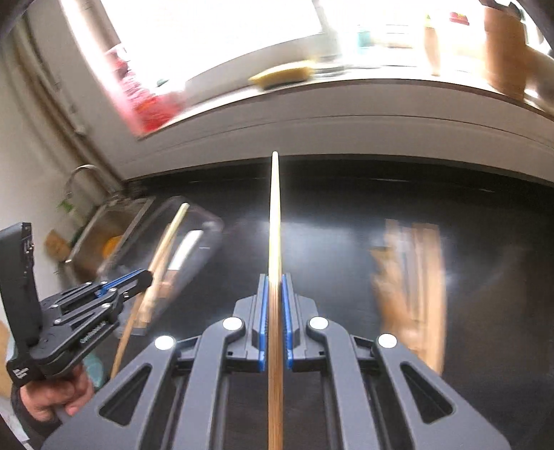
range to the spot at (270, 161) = 422 millimetres
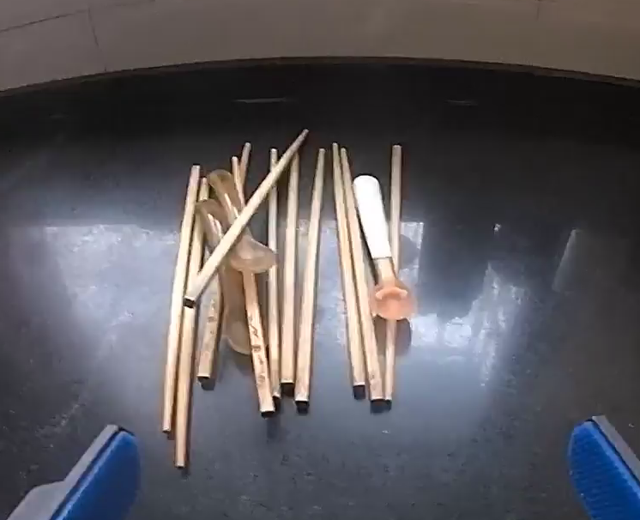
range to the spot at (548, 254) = 338 millimetres
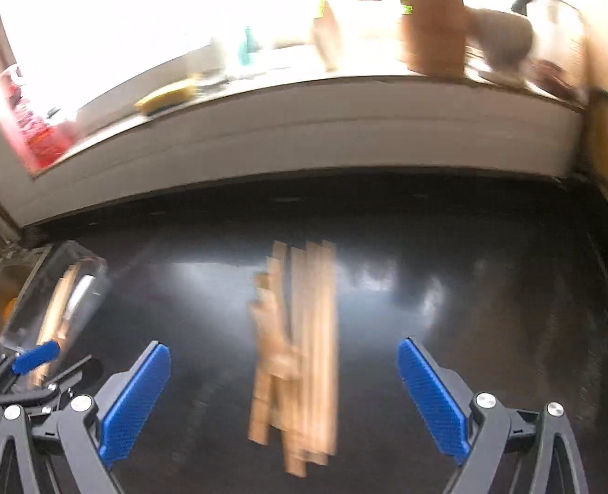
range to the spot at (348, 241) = 345 millimetres
